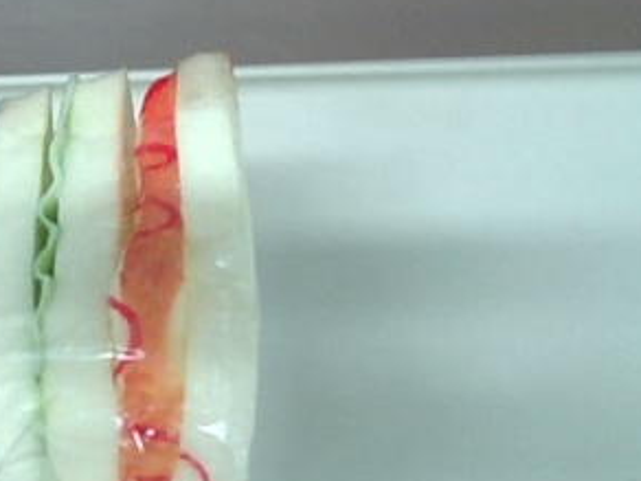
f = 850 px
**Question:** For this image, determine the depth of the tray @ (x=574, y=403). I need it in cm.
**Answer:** About 36.0 centimetres.

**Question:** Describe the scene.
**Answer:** A layered item that looks like a sandwich in clear plastic wrap sits at the left on a pale, smooth surface. It has whitish layers with a thin green one and an orange-red one between them. The rest of the pale surface is empty, with a grayish-brown area behind it.

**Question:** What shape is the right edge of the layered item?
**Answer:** Slightly curved, bulging outward

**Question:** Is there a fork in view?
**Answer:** No, there is no fork in view.

